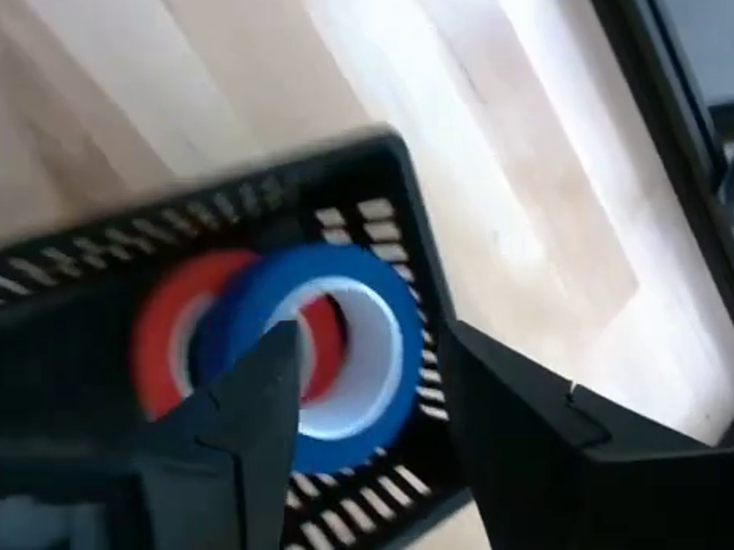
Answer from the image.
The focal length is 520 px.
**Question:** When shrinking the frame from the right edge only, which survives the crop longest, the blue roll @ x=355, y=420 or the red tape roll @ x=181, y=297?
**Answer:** the red tape roll

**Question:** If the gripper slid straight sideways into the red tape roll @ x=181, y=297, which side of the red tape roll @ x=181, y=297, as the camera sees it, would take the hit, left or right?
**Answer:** right

